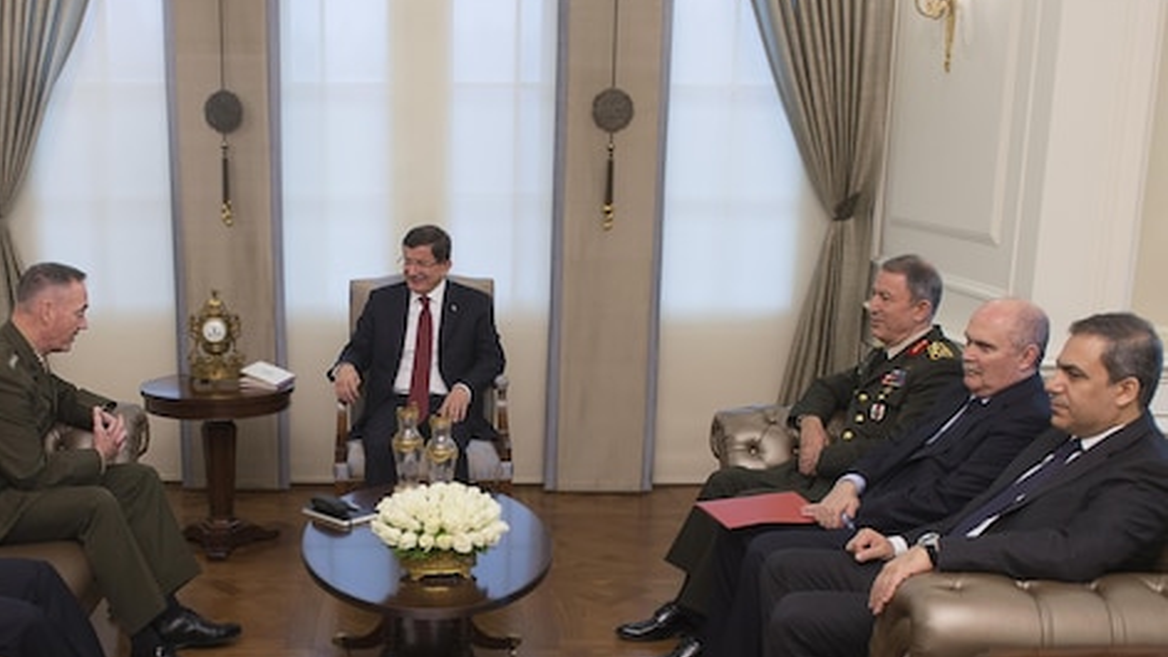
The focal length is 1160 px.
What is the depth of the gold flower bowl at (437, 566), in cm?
288.1
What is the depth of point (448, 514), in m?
2.836
